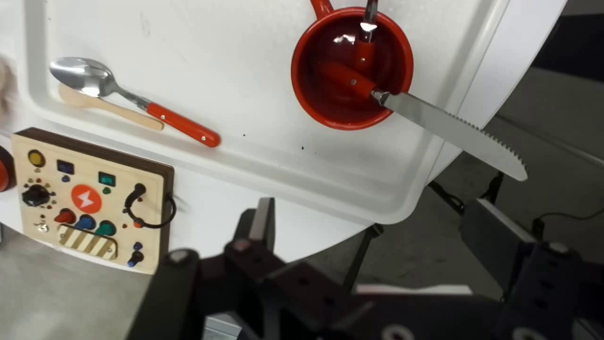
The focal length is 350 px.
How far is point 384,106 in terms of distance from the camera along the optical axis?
0.274 meters

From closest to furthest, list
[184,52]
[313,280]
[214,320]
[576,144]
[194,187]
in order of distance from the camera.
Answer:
[313,280] < [184,52] < [194,187] < [576,144] < [214,320]

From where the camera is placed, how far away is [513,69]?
31.6cm

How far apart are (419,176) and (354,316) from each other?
28.5cm

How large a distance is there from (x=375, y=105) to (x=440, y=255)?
1027mm

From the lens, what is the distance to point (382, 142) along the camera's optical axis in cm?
35.4

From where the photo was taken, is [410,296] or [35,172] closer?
[410,296]

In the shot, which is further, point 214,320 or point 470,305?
point 214,320

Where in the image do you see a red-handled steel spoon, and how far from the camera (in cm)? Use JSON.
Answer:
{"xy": [163, 115], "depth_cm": 36.8}

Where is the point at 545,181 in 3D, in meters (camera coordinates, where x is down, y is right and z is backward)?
(0.032, 0.750, -1.062)

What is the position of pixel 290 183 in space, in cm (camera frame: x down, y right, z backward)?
(1.4, -1.1, -36.8)

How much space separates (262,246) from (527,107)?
111.3 cm

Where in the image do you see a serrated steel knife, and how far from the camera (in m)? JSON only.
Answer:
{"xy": [424, 113], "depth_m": 0.250}

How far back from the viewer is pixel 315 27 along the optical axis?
10.16 inches

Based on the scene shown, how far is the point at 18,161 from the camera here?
0.385 m

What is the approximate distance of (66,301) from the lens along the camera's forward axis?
1.503 m

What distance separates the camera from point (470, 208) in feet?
0.511

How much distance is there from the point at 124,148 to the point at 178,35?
14.0 cm

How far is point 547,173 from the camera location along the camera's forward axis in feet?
3.456
